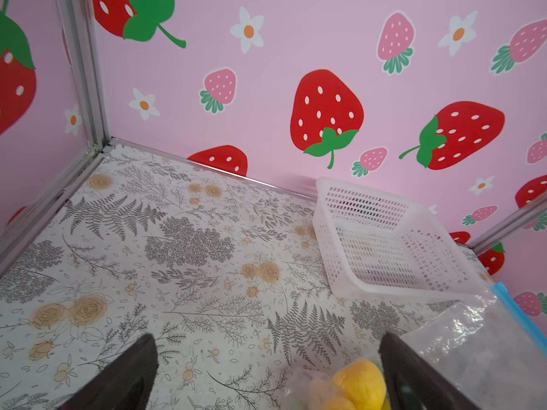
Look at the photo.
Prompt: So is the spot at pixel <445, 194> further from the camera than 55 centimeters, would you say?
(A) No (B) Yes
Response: (B) Yes

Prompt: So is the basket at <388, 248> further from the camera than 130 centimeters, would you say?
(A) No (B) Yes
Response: (A) No

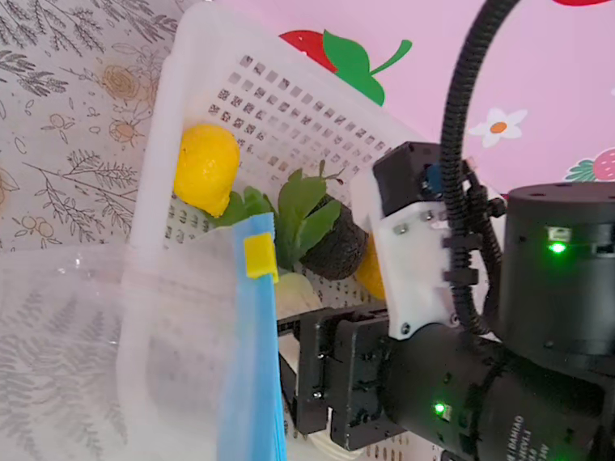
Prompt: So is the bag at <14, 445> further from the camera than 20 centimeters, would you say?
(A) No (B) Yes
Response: (B) Yes

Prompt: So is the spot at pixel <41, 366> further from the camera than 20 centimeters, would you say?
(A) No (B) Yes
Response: (B) Yes

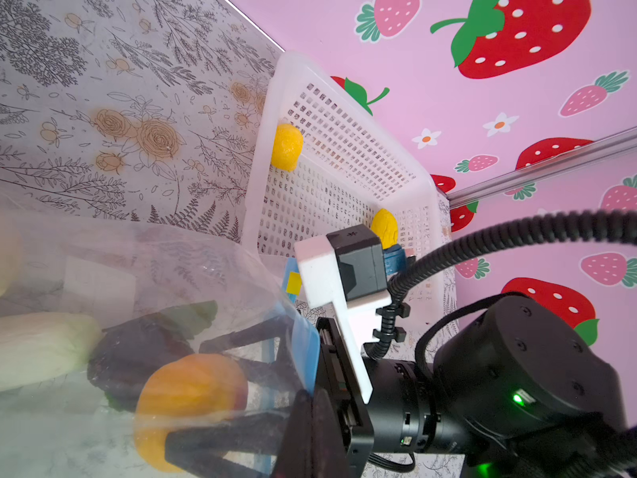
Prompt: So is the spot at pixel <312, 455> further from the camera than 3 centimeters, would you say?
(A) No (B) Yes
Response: (B) Yes

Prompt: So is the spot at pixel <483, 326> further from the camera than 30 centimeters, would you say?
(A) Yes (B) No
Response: (B) No

